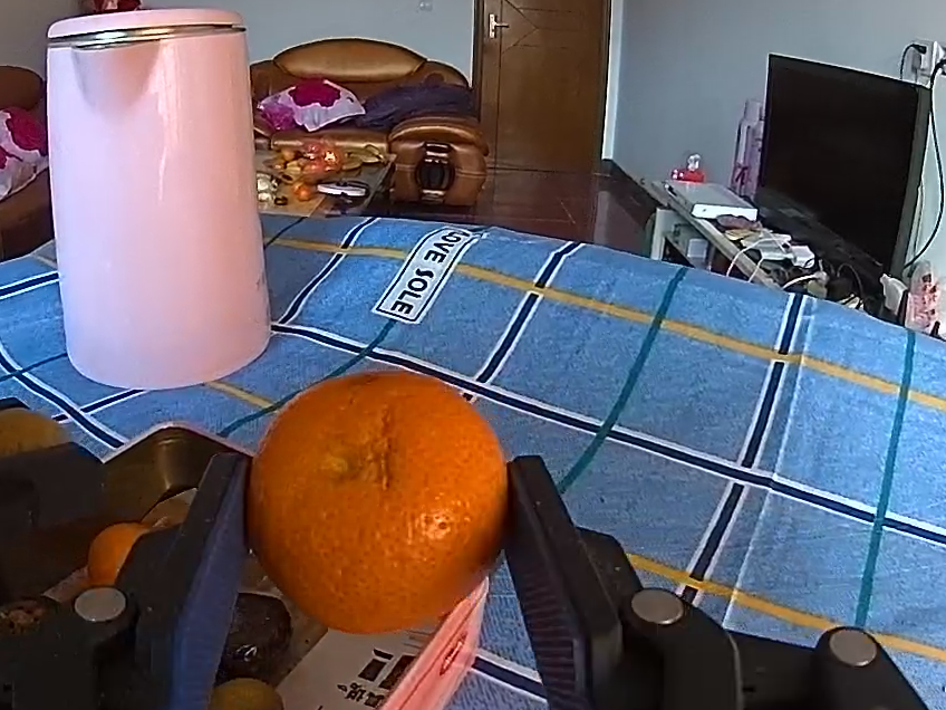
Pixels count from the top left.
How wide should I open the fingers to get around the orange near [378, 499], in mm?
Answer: 42 mm.
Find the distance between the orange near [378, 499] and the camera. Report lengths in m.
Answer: 0.099 m.
